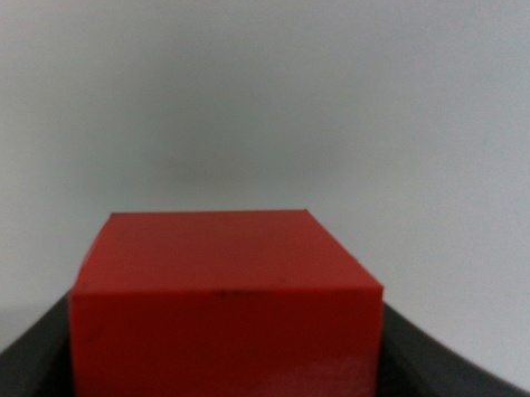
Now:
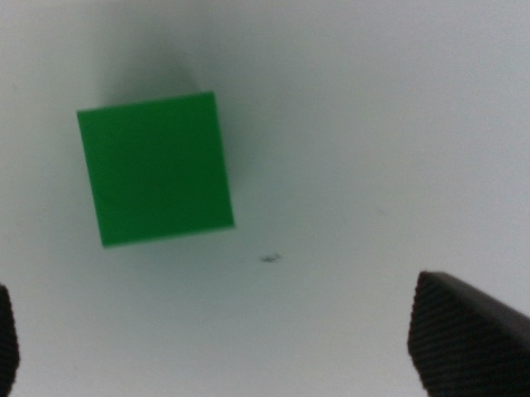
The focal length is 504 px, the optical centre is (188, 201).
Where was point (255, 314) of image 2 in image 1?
out of view
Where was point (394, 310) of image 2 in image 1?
out of view
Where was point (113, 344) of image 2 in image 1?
out of view
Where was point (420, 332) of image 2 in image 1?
on the gripper
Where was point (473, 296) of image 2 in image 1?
on the gripper
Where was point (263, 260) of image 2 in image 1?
out of view
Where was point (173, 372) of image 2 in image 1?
out of view
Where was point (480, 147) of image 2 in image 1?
out of view
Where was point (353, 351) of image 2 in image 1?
out of view
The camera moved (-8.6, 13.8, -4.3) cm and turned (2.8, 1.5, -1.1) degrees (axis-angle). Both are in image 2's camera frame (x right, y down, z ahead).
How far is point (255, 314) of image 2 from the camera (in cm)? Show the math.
In image 1: out of view, so can't triangulate
Estimated depth ≈ 23.4 cm
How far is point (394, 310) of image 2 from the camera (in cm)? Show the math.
In image 1: out of view, so can't triangulate
Estimated depth ≈ 23.6 cm
